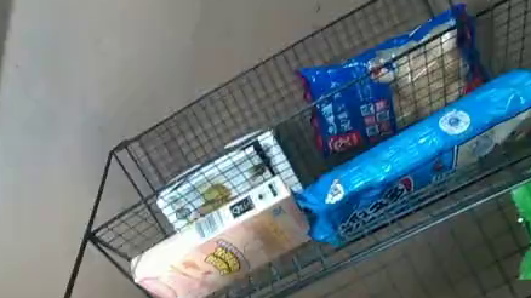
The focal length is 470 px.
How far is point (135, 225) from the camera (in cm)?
60.9
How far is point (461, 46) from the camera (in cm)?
49.9
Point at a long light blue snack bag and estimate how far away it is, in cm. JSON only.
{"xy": [348, 198], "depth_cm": 38.2}
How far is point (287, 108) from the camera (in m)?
0.57
